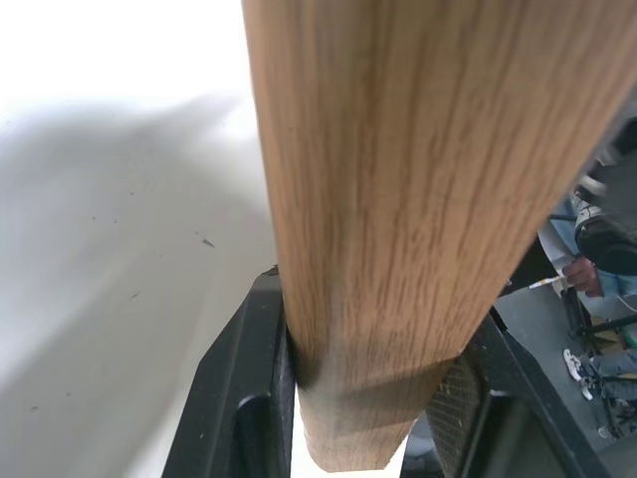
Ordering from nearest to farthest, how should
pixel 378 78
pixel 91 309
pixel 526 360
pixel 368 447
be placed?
pixel 378 78 < pixel 526 360 < pixel 368 447 < pixel 91 309

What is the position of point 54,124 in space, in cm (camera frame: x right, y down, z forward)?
(-12.6, -5.5, 18.5)

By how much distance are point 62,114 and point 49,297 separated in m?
0.095

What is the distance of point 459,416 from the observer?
0.064 meters

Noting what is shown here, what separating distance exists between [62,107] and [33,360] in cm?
12.3

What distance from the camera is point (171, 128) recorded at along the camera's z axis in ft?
0.762

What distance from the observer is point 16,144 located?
0.553 feet

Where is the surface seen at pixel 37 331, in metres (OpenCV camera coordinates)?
(-0.105, 0.034, 0.144)

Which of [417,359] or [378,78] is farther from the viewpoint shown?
[417,359]

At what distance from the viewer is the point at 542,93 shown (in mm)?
44

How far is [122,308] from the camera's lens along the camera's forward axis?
16.9 cm

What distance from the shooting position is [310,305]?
0.057m

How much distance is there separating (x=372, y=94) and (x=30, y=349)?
0.516 feet

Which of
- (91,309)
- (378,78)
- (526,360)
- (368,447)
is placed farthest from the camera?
(91,309)

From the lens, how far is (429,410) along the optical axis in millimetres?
80

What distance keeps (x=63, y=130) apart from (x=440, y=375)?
20.2 cm

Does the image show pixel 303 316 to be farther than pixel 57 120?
No

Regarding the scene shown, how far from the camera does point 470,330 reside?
0.199ft

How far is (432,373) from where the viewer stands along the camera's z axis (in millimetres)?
68

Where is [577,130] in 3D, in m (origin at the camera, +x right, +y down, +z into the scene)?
(0.032, -0.014, 0.048)

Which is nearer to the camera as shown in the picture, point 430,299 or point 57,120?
point 430,299

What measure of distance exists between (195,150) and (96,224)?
80 millimetres

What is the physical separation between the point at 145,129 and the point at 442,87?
0.703 feet
